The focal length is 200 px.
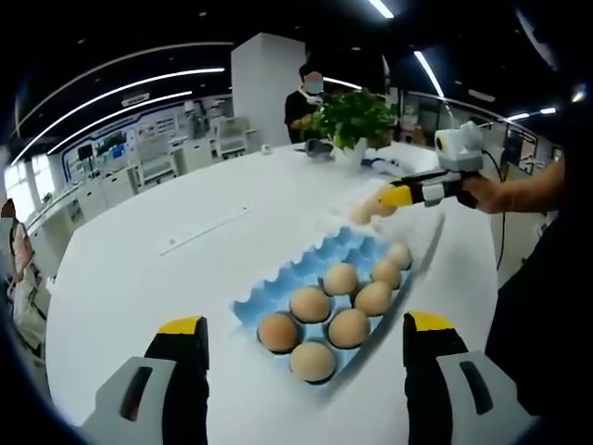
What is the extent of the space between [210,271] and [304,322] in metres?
0.195

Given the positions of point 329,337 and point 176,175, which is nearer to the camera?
point 329,337

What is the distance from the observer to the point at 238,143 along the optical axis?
2494mm

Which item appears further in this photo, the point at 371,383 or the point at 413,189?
the point at 413,189

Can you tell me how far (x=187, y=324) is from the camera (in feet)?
0.268

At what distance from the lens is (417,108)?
4718 millimetres

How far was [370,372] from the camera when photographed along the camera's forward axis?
163mm

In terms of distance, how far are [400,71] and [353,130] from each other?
21.268ft

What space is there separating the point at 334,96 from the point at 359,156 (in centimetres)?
27.1

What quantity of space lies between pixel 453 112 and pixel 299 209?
6.835 m

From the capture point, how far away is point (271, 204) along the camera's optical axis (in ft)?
1.633

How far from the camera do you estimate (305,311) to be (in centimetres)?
19.0

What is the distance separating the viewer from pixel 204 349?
0.240ft

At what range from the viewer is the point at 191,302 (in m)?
0.244

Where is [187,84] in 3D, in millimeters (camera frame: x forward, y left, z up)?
(4071, 3516, 4305)

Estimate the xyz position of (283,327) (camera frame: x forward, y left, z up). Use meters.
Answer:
(0.174, 0.018, -0.099)

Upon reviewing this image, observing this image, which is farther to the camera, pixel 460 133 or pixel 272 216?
pixel 272 216
